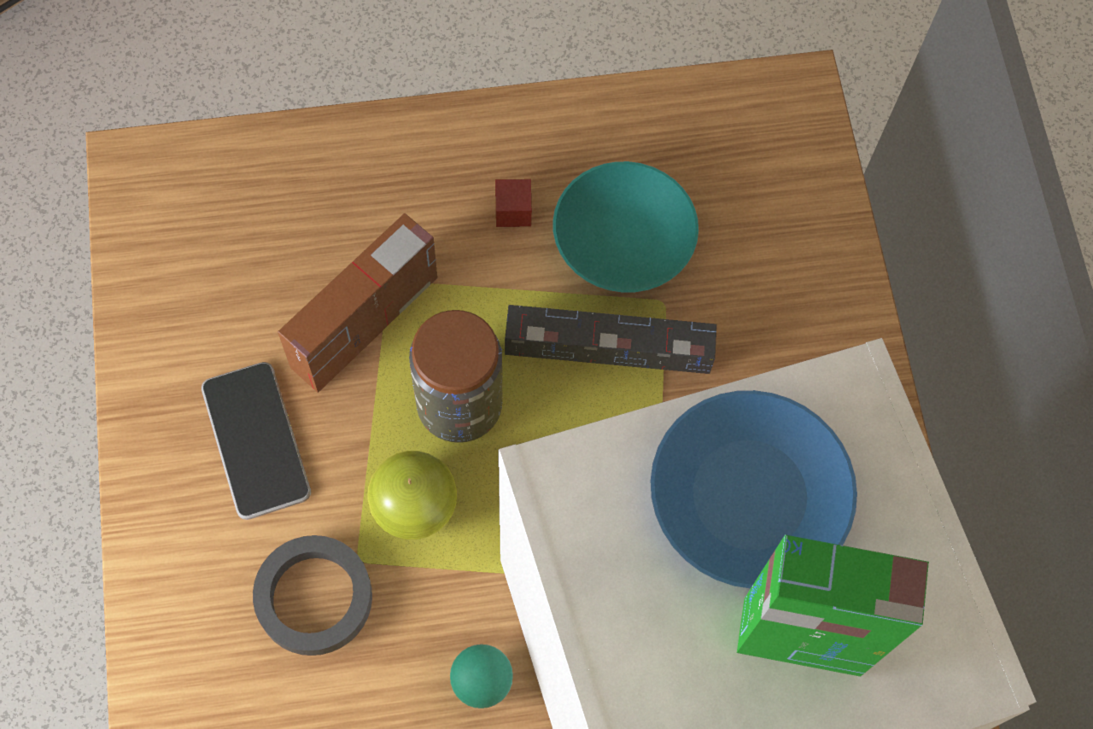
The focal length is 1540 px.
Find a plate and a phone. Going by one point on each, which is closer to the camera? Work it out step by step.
Plate: at (750, 482), depth: about 113.3 cm
Phone: at (255, 440), depth: about 148.1 cm
Depths: 113.3 < 148.1
Closer to the camera: plate
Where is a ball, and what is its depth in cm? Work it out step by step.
Pixel: (481, 676)
Edges: (481, 644), (481, 708)
Size in pixels = 708 - 644 = 64 px
Real size: about 5.5 cm
Distance from the camera = focal length * real size / size in pixels = 1540 * 5.5 / 64 = 132.3 cm
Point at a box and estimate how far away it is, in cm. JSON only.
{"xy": [832, 606], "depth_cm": 92.6}
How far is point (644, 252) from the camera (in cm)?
157.0
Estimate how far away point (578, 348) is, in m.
1.49
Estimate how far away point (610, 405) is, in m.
1.51
